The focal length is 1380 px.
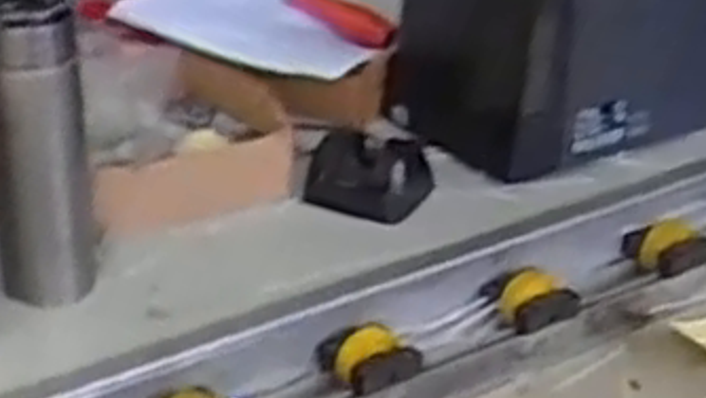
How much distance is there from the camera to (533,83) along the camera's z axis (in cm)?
107.5

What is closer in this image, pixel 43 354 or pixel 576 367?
pixel 43 354

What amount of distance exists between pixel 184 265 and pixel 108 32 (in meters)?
0.259

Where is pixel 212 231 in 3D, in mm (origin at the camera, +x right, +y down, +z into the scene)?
(-108, 25, 1052)

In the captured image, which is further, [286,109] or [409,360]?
[286,109]

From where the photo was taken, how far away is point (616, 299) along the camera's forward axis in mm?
1049

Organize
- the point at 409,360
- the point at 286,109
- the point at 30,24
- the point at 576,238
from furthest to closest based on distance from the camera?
the point at 286,109 > the point at 576,238 > the point at 409,360 > the point at 30,24

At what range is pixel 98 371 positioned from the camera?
852 millimetres

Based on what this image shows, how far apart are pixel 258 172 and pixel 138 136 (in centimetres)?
10.5

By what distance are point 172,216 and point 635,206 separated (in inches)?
14.19

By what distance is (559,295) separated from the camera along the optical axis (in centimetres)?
102.0

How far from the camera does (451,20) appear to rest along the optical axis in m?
1.224

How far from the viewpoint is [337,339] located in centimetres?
94.6

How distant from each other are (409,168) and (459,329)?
14.6 cm

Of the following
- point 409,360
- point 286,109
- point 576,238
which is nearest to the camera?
point 409,360

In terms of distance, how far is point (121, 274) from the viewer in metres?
0.979

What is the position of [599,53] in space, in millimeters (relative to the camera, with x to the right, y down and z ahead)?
(211, -124, 1207)

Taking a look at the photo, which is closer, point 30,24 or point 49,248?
point 30,24

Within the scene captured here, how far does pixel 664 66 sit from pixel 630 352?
35.8cm

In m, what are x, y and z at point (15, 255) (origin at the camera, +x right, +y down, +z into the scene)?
(-0.230, 0.038, 0.933)

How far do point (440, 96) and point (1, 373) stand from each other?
57.0 cm

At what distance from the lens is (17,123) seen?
0.890 metres

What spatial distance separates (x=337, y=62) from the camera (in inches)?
46.54
